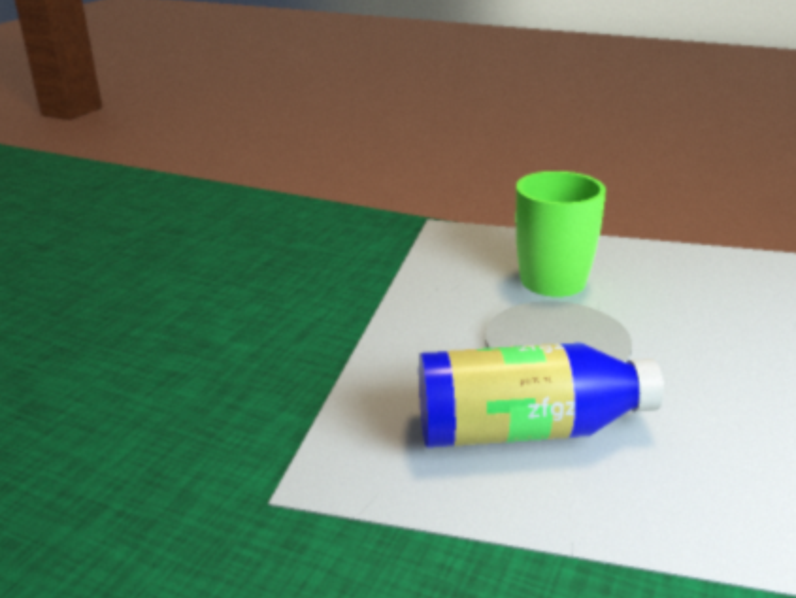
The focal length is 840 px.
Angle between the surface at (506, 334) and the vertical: 90°
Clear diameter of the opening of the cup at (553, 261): 5.7 cm
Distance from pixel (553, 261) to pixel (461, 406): 19.6 cm
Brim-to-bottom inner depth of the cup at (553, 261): 7.5 cm
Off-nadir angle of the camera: 60°
